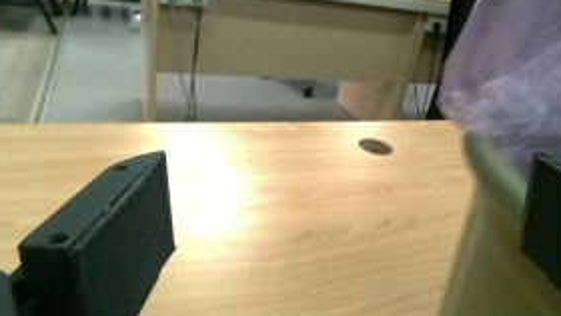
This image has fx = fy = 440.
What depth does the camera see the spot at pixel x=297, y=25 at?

169cm

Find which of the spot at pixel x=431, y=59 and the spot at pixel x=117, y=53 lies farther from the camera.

the spot at pixel x=117, y=53

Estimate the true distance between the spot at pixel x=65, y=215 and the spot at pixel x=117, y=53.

285cm

